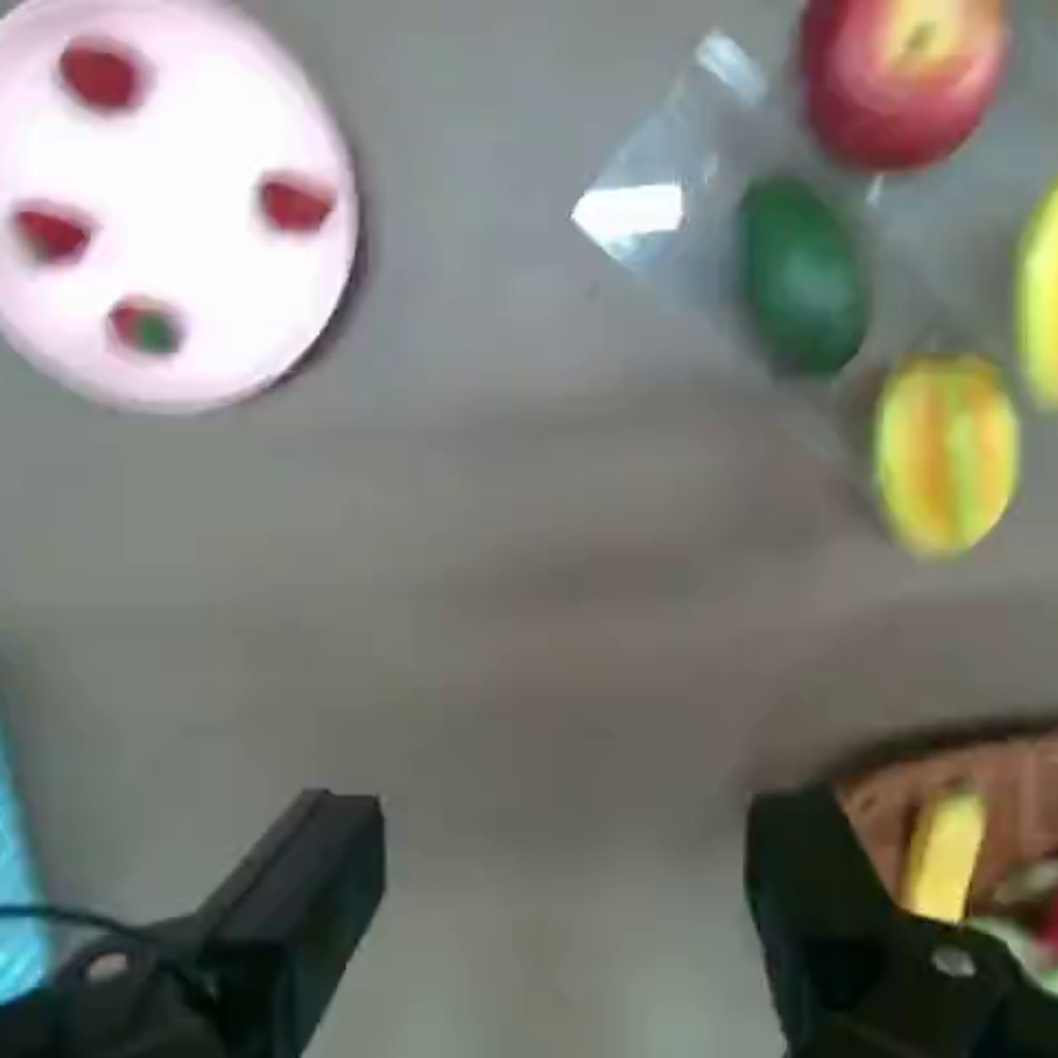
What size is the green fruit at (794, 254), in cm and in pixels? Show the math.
Actual span ≈ 9.6 cm
Endpoints: (773, 179), (829, 374)
Apparent span = √((829 - 773)² + (374 - 179)²) = 203 px
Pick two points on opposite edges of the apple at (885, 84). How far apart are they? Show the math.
Actual span ≈ 6.9 cm
Endpoints: (805, 84), (995, 84)
Apparent span = 995 - 805 = 190 px
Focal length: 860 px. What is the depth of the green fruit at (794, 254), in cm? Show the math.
Depth = focal length × actual span / apparent span = 860 × 9.6 / 203 = 40.7 cm
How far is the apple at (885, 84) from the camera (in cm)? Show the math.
Depth = focal length × actual span / apparent span = 860 × 6.9 / 190 = 31.2 cm
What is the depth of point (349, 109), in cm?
43.9
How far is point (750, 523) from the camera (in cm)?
51.9
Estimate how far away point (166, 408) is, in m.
0.479
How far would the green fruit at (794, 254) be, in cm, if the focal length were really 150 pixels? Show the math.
Depth = focal length × actual span / apparent span = 150 × 9.6 / 203 = 7.1 cm
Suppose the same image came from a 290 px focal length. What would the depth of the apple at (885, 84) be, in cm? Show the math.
Depth = focal length × actual span / apparent span = 290 × 6.9 / 190 = 10.5 cm
